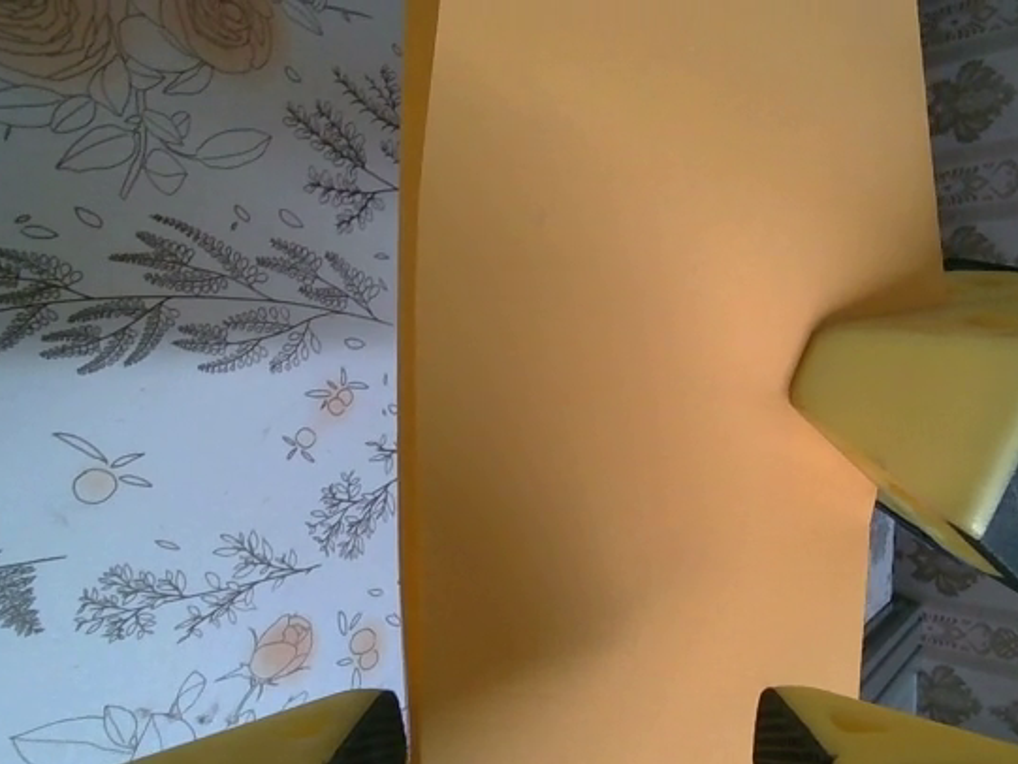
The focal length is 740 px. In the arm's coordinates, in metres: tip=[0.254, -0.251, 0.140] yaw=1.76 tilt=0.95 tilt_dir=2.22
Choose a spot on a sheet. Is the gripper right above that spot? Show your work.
Sheet: at (635, 377)
Where the gripper would land: (512, 698)
Offset right in the picture ≈ 0.024 m
Offset up in the picture ≈ 0.044 m
Picture right, in the arm's axes = (cos(yaw), sin(yaw)) = (cos(1.76), sin(1.76)) = (-0.188, 0.982)
Picture up, in the arm's axes = (-sin(yaw), cos(yaw)) = (-0.982, -0.188)
Move = offset right × picture right + offset up × picture up = 0.024 × (-0.188, 0.982) + 0.044 × (-0.982, -0.188) = (-0.048, 0.015) m
Target = tip + move = (0.254, -0.251) + (-0.048, 0.015) = (0.206, -0.236) m
Length of the move = √((-0.048)² + 0.015²) = 0.050 m
Lined up (within 0.02 m)? 0.050 ≥ 0.02, so no
